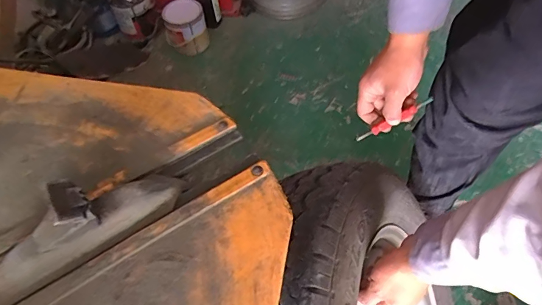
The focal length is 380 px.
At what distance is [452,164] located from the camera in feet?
2.578

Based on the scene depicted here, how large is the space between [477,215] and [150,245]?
317 mm

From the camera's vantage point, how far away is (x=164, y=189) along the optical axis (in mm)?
378

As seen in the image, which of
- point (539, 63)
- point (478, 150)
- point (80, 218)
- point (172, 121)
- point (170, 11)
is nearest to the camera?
point (80, 218)

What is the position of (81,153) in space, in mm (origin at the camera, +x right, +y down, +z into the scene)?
(-206, 1, 408)

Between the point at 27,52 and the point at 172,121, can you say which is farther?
the point at 27,52

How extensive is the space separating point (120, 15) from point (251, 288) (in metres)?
1.353

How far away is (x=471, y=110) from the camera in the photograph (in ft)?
2.115

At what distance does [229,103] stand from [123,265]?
3.409 feet

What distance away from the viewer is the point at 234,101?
134.7cm

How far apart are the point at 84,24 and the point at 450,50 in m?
1.232

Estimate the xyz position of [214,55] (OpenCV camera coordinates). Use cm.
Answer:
(-21.7, -37.3, 145.4)

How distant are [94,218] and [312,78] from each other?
3.779ft

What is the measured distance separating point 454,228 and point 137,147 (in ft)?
1.144

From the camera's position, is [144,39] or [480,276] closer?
[480,276]

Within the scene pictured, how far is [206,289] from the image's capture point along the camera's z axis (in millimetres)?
327

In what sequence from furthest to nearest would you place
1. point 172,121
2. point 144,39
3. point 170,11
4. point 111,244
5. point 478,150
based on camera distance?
point 144,39
point 170,11
point 478,150
point 172,121
point 111,244

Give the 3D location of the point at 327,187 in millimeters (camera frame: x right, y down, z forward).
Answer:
(80, 50, 536)

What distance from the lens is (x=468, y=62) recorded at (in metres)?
0.598

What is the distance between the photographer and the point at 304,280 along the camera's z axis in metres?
0.427

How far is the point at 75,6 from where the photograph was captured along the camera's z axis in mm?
1397

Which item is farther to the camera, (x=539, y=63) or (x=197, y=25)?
(x=197, y=25)

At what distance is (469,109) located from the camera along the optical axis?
0.645m
